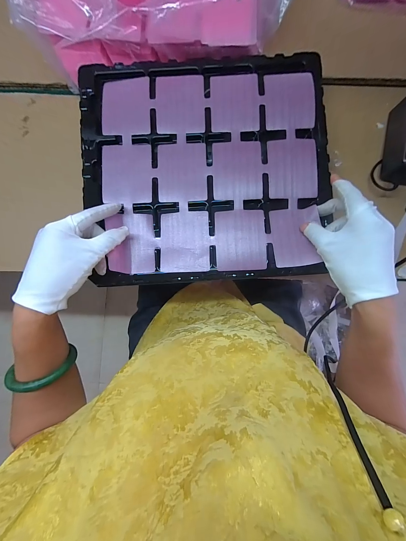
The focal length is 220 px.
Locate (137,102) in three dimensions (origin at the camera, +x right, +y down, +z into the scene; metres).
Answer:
(-0.099, -0.255, 0.339)

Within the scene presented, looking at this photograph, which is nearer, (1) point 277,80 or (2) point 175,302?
(1) point 277,80

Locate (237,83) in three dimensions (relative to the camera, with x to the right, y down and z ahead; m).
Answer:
(0.053, -0.285, 0.339)

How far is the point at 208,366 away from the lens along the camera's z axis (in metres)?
0.238

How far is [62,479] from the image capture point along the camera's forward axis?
0.154m

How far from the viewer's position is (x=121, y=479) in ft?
0.517

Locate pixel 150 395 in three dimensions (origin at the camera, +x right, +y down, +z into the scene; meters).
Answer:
(-0.049, 0.118, 0.209)

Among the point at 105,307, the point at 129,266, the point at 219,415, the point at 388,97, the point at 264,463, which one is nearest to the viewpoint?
the point at 264,463

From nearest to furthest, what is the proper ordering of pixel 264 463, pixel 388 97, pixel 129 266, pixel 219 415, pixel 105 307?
pixel 264 463 → pixel 219 415 → pixel 129 266 → pixel 388 97 → pixel 105 307

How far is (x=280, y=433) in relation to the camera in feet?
0.575

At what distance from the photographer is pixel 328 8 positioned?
388mm

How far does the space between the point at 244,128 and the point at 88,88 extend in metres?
0.247

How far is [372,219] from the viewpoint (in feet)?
0.795

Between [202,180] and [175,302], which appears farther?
[175,302]

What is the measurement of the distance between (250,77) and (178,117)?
126mm

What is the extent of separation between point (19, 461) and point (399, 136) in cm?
63.1

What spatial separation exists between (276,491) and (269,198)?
12.49 inches

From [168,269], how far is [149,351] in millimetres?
118

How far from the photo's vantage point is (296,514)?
5.38 inches

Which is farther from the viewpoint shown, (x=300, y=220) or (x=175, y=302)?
(x=175, y=302)

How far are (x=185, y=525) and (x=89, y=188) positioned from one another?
1.258 feet

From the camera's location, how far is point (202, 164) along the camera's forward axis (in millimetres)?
335

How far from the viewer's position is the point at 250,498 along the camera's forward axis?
5.61 inches
